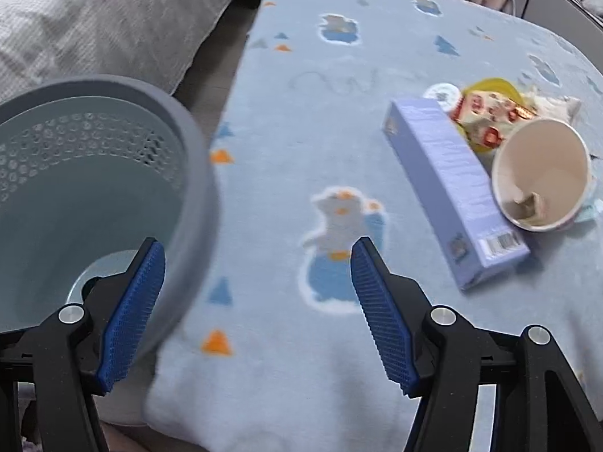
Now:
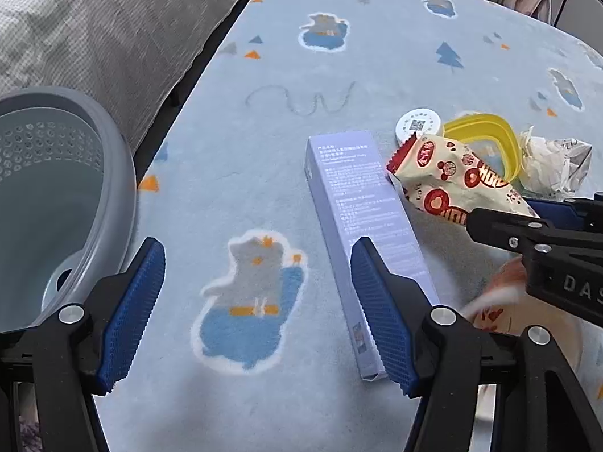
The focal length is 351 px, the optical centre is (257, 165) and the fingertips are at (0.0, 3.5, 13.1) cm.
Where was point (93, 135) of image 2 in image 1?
[149, 118]
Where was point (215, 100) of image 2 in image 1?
[264, 85]
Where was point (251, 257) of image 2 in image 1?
[335, 209]
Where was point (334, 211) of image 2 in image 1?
[426, 151]
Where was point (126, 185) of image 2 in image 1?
[206, 157]
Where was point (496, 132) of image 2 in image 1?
[508, 93]
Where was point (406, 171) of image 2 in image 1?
[466, 118]
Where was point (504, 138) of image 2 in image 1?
[515, 98]
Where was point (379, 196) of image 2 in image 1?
[455, 142]
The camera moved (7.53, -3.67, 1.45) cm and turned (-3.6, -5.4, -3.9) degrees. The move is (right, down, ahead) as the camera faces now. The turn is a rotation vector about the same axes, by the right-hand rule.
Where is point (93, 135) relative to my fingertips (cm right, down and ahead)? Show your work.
Match in image 1: (149, 118)
Lens distortion: too large to triangulate
Estimated depth ≈ 26.9 cm
Right of the camera ≈ -13.7 cm
Down from the camera ≈ -2.5 cm
From the fingertips = (right, down, depth) - fingertips = (-13.7, -2.5, 26.9) - (0.0, 3.5, 13.1) = (-13.7, -6.0, 13.8) cm
Between the fingers? no
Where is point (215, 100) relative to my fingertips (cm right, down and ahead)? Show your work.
Match in image 1: (264, 85)
Lens distortion: small
Corrected for the turn = (264, 85) rotated by (3.6, 5.4, 3.9) degrees = (304, 63)
Shift in x = 304 - 215 = 89 px
Pixels from centre = 304 - 257 = 47 px
Depth = (focal length × move right - pixels from centre × move ahead) / shift = (351 × 7.53 - 47 × 1.45) / 89 = (2643.03 - 68.15) / 89 = 2574.88 / 89 = 28.9 cm
Right of the camera = (x - centre x) × depth / focal length = (215 - 257) × 28.9 / 351 = -3.5 cm
Down from the camera = (y - centre y) × depth / focal length = (100 - 165) × 28.9 / 351 = -5.4 cm
From the fingertips = (right, down, depth) - fingertips = (-3.5, -5.4, 28.9) - (0.0, 3.5, 13.1) = (-3.5, -8.9, 15.8) cm
Between the fingers? no
